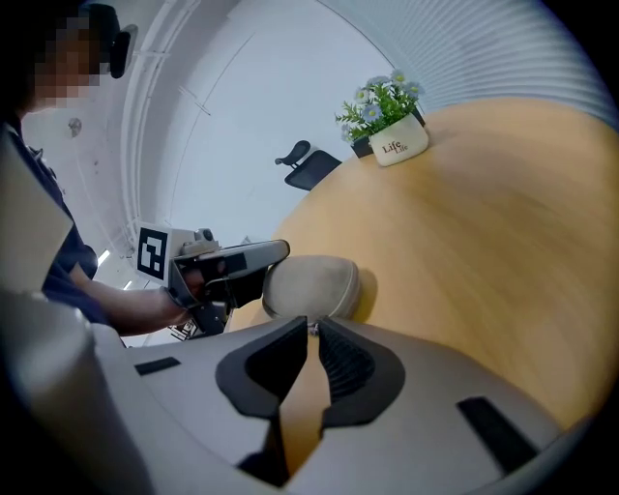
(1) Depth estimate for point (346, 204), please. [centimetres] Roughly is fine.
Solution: 31
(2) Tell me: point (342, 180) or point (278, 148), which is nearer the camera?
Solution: point (342, 180)
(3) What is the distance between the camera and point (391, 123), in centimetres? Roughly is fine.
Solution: 22
